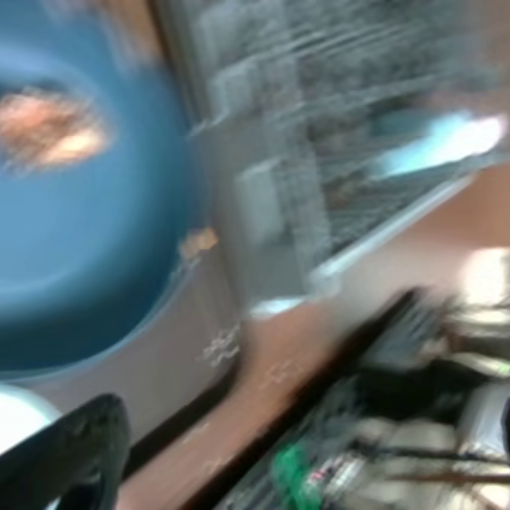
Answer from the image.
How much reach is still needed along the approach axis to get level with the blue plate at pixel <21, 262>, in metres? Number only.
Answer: 0.171
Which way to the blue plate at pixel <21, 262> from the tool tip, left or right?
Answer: left
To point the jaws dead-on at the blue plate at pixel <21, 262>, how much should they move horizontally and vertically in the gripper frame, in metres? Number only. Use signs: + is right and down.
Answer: (-0.176, 0.051)
